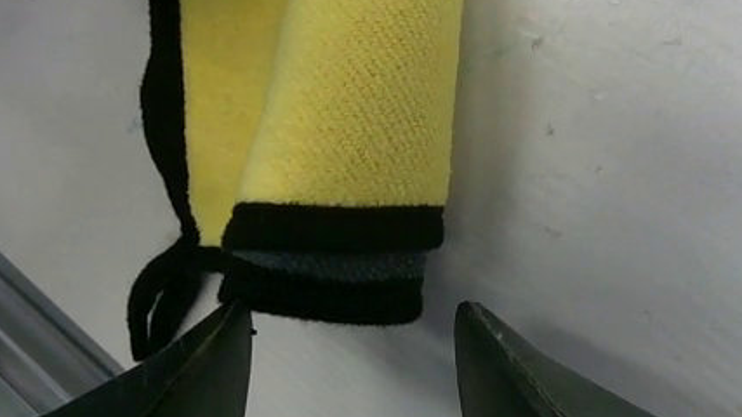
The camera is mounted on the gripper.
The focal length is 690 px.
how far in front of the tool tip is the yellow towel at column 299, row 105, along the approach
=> Roughly 2.7 cm.
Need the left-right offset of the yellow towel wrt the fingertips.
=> Left by 1.0 cm.
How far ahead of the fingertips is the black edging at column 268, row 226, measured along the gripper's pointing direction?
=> Roughly 0.8 cm.
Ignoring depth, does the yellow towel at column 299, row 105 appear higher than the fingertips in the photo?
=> Yes.
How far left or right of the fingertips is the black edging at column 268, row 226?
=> Left by 1.7 cm.
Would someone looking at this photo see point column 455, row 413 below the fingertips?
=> Yes.
